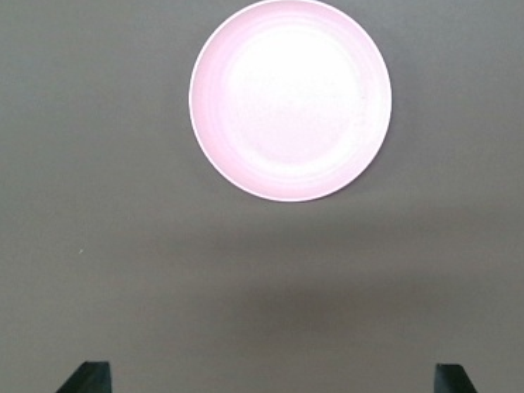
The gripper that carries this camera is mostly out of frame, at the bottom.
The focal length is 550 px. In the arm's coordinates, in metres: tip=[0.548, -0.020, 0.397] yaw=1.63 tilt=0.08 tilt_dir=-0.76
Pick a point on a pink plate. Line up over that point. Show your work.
Pink plate: at (289, 100)
Going straight down, the gripper lands at: (321, 176)
Gap right in the image ≈ -0.032 m
Gap up in the image ≈ 0.075 m
Image right, in the arm's axes = (cos(yaw), sin(yaw)) = (cos(1.63), sin(1.63)) = (-0.059, 0.998)
Image up, in the arm's axes = (-sin(yaw), cos(yaw)) = (-0.998, -0.059)
Move = gap right × image right + gap up × image up = -0.032 × (-0.059, 0.998) + 0.075 × (-0.998, -0.059) = (-0.073, -0.036) m
Goal = tip + move = (0.548, -0.020) + (-0.073, -0.036) = (0.475, -0.056) m
Distance to move = √((-0.073)² + (-0.036)²) = 0.081 m
Already lined up (within 0.02 m)? 0.081 ≥ 0.02, so no
